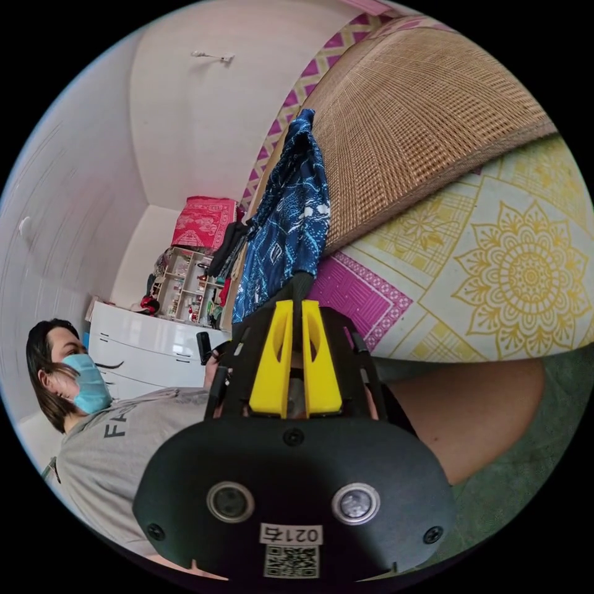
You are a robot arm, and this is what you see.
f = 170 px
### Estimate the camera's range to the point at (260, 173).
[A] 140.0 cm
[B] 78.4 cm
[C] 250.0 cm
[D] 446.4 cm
[C] 250.0 cm

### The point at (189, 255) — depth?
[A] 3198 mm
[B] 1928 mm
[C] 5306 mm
[A] 3198 mm

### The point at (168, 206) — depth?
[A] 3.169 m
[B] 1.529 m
[A] 3.169 m

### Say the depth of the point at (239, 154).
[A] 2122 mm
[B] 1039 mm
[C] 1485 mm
[A] 2122 mm

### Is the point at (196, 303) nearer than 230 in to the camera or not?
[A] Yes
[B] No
[A] Yes

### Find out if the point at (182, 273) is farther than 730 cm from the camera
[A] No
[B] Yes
[A] No

